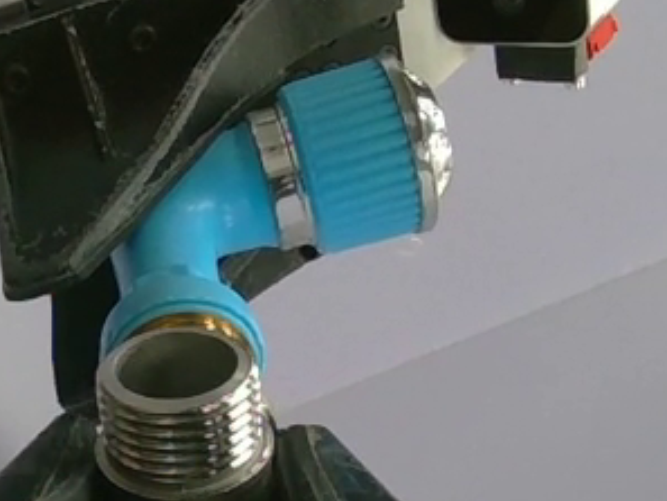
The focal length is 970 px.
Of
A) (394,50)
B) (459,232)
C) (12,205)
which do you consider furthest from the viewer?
(459,232)

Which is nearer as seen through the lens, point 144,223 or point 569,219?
point 144,223

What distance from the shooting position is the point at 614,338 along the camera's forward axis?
0.955 meters

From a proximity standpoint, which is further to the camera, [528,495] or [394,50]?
[528,495]

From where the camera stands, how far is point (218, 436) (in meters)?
0.113

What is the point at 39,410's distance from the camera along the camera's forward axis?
976mm

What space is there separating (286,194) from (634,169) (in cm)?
78.0

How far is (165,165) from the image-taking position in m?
0.181

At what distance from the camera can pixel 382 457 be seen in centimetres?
95.5

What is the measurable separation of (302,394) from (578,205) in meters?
0.338

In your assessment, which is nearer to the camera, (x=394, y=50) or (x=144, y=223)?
(x=144, y=223)

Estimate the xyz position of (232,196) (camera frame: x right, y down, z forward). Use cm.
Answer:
(-2.0, -1.0, 18.9)

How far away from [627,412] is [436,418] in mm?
176

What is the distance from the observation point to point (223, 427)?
0.372 ft

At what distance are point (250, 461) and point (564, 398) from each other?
852 millimetres

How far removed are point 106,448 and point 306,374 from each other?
90.9 cm

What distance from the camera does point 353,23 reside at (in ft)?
0.752

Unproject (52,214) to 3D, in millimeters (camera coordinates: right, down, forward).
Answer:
(-52, -7, 175)

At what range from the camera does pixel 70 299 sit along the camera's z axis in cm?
19.4

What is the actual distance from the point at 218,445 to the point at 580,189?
0.846m

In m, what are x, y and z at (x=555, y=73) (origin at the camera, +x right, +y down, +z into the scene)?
(0.057, -0.046, 0.270)

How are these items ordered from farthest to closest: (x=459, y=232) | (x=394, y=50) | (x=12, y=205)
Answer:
(x=459, y=232), (x=394, y=50), (x=12, y=205)

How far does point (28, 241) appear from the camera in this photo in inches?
6.64
